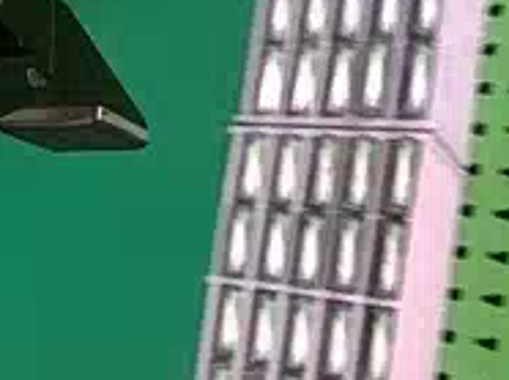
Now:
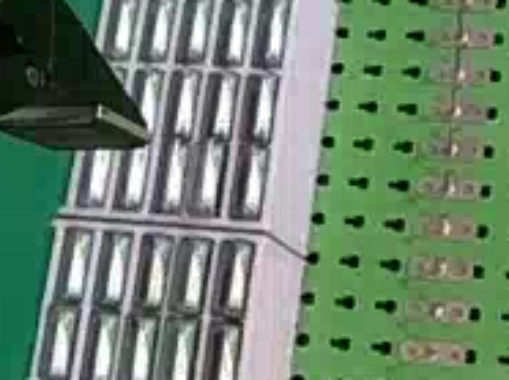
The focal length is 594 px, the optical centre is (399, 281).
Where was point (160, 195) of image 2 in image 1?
[328, 99]
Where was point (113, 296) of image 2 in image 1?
[284, 196]
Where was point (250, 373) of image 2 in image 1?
[412, 272]
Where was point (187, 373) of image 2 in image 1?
[353, 270]
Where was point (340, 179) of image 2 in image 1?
[502, 86]
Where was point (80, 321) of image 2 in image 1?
[255, 220]
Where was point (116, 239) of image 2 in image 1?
[287, 142]
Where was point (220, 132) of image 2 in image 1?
[387, 32]
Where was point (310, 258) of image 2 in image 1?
[470, 169]
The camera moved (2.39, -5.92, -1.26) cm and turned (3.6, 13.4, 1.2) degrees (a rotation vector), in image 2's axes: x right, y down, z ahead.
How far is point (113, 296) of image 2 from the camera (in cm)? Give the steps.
In image 1: (284, 196)
Lens distortion: small
Without the rotation = (284, 196) rotated by (-3.6, -13.4, -1.2) degrees = (130, 233)
Parallax in y = 233 − 296 = -63 px
Pixels from centre = 233 − 281 = -48 px
Depth = (focal length × move down − pixels from centre × move ahead) ÷ parallax = (594 × (-5.92) − (-48) × (-1.26)) ÷ (-63) = (-3516.48 − 60.48) ÷ (-63) = -3576.96 ÷ (-63) = 56.8 cm
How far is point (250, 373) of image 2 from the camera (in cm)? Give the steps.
In image 1: (412, 272)
Lens distortion: small
Without the rotation = (412, 272) rotated by (-3.6, -13.4, -1.2) degrees = (271, 311)
Parallax in y = 311 − 373 = -62 px
Pixels from centre = 311 − 281 = 30 px
Depth = (focal length × move down − pixels from centre × move ahead) ÷ parallax = (594 × (-5.92) − 30 × (-1.26)) ÷ (-62) = (-3516.48 − (-37.8)) ÷ (-62) = -3478.68 ÷ (-62) = 56.1 cm
